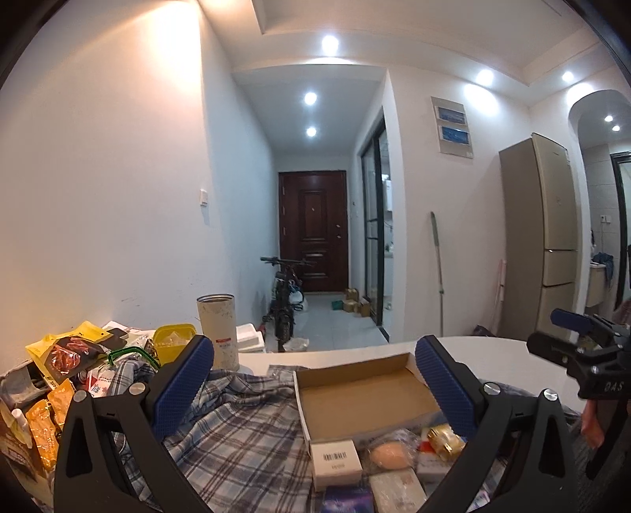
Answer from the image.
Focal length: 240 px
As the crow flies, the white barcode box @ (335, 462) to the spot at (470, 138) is 2.1 m.
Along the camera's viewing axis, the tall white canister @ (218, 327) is 0.5 m out.
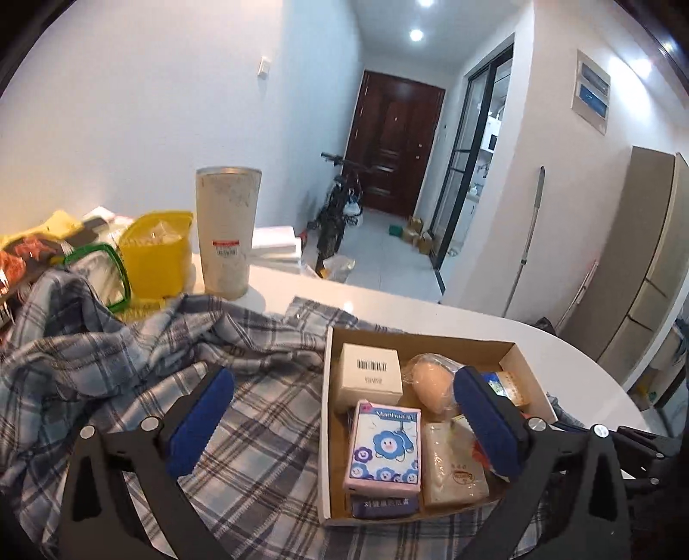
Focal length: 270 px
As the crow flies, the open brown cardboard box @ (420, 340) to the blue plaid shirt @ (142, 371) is 0.3 m.
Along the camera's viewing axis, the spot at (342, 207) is 2.3 m out.
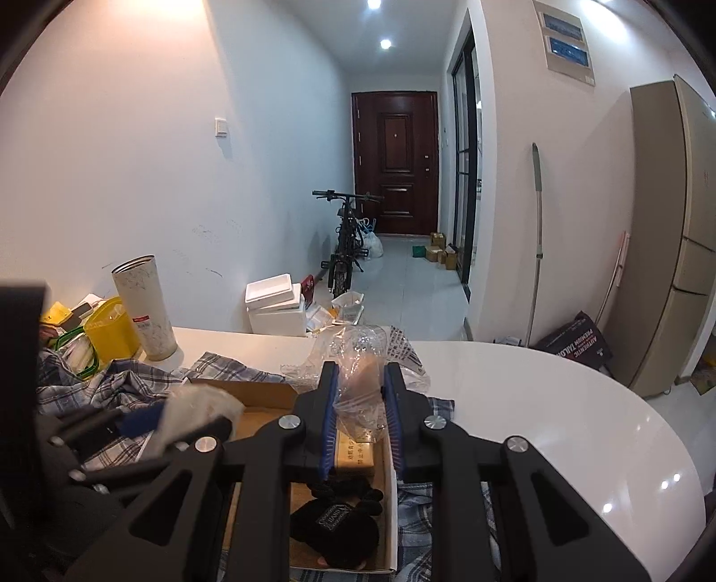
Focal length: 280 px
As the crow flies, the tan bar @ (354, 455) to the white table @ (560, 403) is 0.3 m.
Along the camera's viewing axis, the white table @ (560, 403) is 0.3 m out.
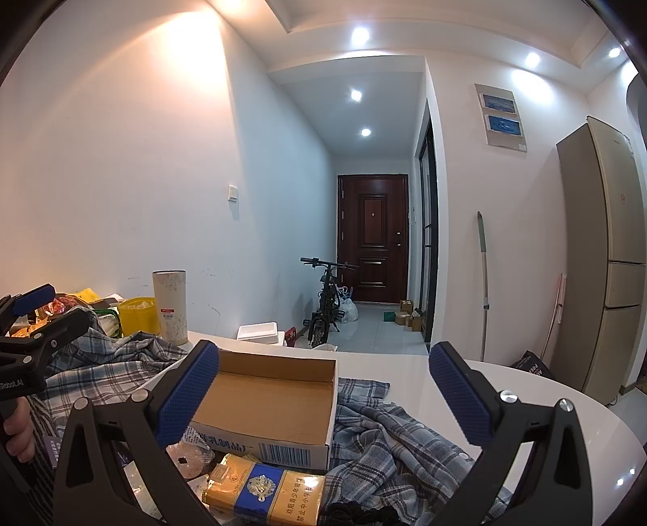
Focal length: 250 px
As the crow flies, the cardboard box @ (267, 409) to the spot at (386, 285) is 4.0 m.
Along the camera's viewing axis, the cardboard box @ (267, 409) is 0.3 m out.
